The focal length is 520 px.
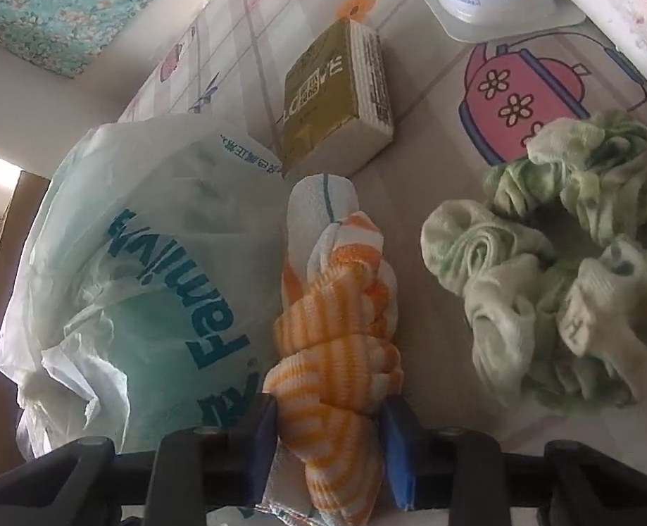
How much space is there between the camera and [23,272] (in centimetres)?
22.5

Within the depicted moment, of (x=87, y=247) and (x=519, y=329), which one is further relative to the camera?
(x=87, y=247)

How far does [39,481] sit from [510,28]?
217mm

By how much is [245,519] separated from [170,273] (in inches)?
3.95

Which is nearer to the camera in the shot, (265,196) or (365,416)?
(365,416)

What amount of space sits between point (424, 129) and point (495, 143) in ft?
0.132

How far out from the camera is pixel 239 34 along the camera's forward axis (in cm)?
43.9

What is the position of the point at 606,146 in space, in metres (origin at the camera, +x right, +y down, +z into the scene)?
(0.073, -0.031, 0.120)

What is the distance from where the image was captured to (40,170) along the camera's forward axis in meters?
1.636

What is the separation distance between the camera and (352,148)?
223mm

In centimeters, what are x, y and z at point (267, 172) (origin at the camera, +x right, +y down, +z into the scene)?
(-2.9, -4.7, 27.1)

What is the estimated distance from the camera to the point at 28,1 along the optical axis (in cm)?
160.6

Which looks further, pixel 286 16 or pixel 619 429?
pixel 286 16

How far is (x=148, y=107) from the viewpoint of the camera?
59.4 cm

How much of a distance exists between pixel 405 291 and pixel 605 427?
0.294ft

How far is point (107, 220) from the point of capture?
22.9 cm

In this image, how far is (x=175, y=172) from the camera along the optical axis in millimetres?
249
